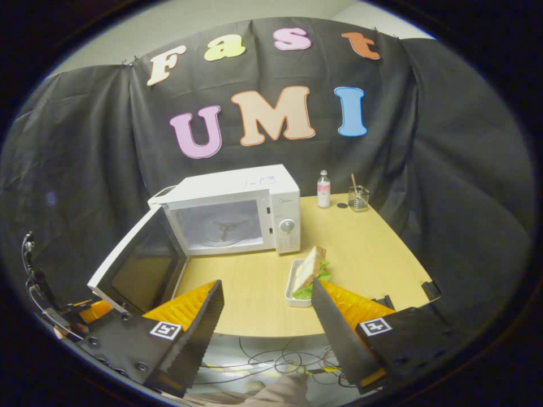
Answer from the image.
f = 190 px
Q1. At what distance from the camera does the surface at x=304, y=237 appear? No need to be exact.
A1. 65 cm

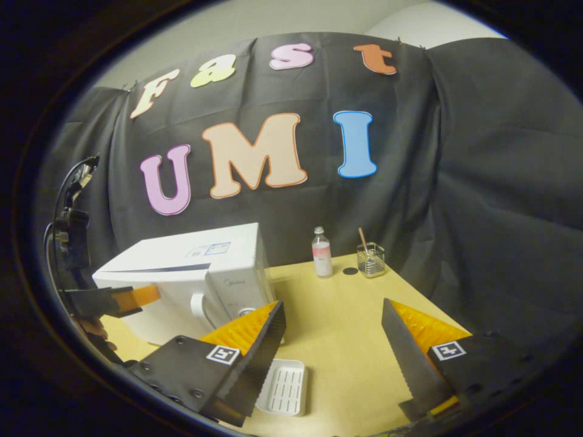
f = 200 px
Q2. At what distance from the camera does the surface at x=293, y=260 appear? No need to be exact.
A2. 76 cm

